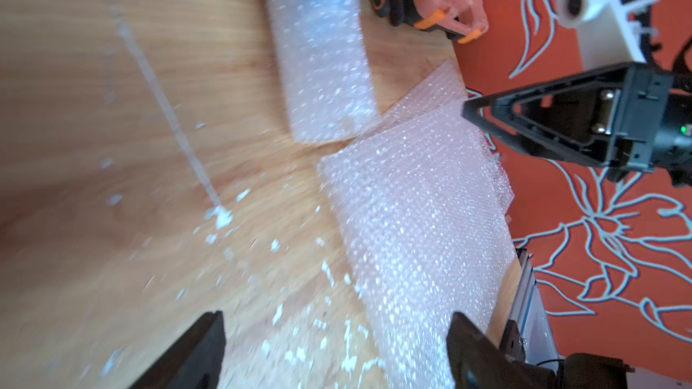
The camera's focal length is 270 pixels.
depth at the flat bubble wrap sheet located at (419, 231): 33 cm.
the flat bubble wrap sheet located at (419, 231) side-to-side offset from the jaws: 10 cm to the right.
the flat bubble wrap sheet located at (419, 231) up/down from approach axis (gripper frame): 12 cm down.
